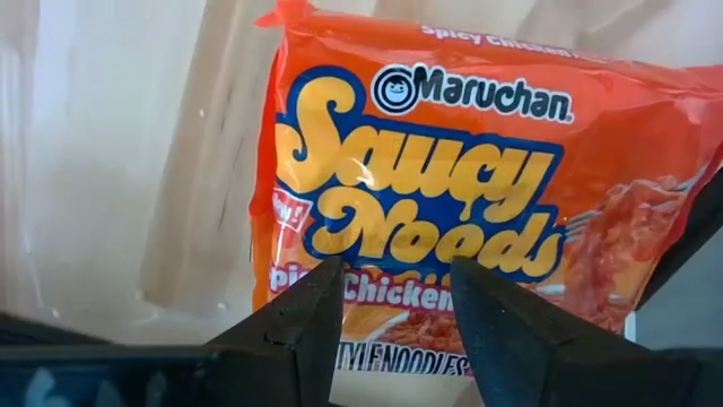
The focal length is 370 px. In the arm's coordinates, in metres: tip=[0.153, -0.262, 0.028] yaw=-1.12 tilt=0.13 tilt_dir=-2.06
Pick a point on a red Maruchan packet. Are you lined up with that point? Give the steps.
Red Maruchan packet: pixel (453, 170)
Where the gripper would land: (398, 270)
Gap right in the image ~ 0.013 m
Gap up in the image ~ 0.033 m
Image right, in the arm's axes = (cos(yaw), sin(yaw)) = (cos(-1.12), sin(-1.12)) = (0.436, -0.900)
Image up, in the arm's axes = (-sin(yaw), cos(yaw)) = (0.900, 0.436)
Move = gap right * image right + gap up * image up = 0.013 * (0.436, -0.900) + 0.033 * (0.900, 0.436) = (0.035, 0.003) m
Target = tip + move = (0.153, -0.262) + (0.035, 0.003) = (0.188, -0.259) m
Distance to move = sqrt(0.035**2 + 0.003**2) = 0.035 m
Lined up (within 0.02 m)? 0.035 >= 0.02, so no
